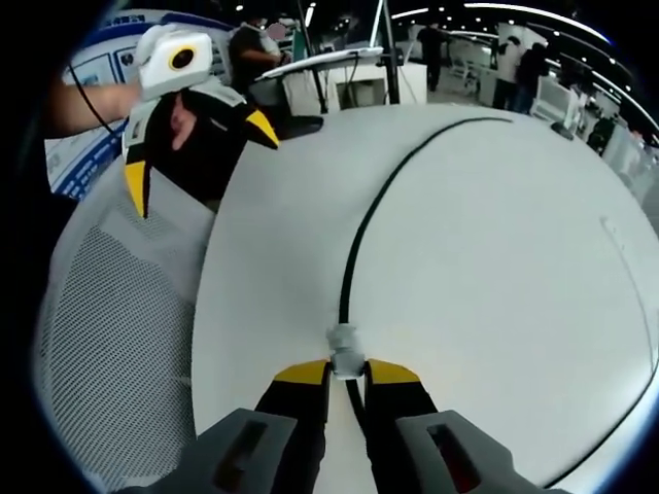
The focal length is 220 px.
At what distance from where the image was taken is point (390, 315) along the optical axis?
0.150m

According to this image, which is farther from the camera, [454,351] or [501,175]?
[501,175]

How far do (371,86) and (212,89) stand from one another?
7.197 feet

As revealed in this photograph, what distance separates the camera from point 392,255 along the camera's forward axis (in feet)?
0.590

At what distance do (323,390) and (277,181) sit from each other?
0.865 ft

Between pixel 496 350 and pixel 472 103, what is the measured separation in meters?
4.050

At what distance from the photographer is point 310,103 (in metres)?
1.383

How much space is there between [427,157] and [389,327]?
0.772 feet

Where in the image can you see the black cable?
[356,245]

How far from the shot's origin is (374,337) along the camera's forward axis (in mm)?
143

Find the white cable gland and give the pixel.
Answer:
(345, 351)

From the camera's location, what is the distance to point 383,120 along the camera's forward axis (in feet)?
1.167

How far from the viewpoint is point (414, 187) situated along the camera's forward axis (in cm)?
22.6

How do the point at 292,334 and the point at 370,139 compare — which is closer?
the point at 292,334

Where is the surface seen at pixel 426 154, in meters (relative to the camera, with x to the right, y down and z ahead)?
(0.124, -0.142, 0.266)

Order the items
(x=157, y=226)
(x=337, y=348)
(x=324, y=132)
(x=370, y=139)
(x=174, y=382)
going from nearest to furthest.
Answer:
1. (x=337, y=348)
2. (x=174, y=382)
3. (x=157, y=226)
4. (x=370, y=139)
5. (x=324, y=132)

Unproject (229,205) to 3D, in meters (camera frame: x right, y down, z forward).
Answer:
(-0.150, -0.069, 0.266)

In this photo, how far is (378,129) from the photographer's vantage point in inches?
13.12

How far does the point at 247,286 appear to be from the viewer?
184 mm
